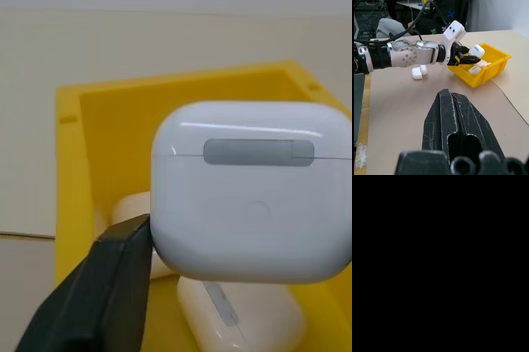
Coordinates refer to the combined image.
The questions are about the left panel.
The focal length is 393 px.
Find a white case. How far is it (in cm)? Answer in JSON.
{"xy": [257, 193], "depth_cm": 9.0}
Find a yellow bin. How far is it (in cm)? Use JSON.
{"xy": [85, 167], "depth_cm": 14.2}
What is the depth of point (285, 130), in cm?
9.0
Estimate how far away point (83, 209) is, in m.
0.12
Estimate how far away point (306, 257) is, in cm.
8.9
